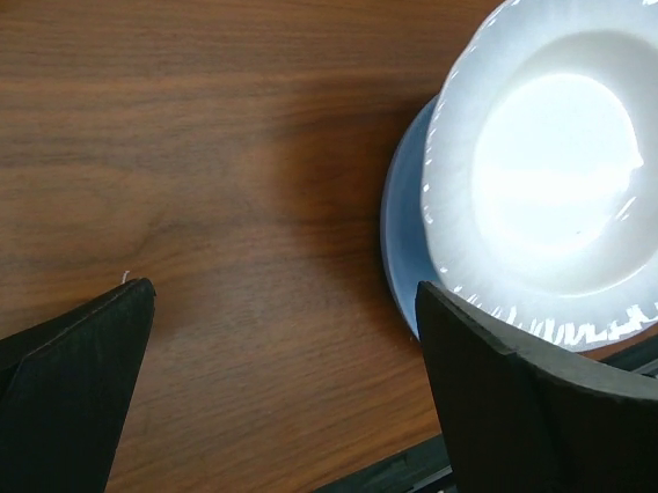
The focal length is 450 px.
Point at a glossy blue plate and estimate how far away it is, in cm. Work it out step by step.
Pixel: (408, 266)
Opposite edges: (408, 129), (409, 327)
Apparent size = sqrt((409 - 408)**2 + (327 - 129)**2) = 198 px
Actual size ~ 11.7 cm
Distance = focal length * actual size / apparent size = 450 * 11.7 / 198 = 26.6 cm
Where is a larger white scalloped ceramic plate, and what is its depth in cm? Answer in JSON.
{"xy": [547, 179], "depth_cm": 22.5}
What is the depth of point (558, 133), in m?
0.221
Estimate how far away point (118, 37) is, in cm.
21.1
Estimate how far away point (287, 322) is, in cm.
25.1
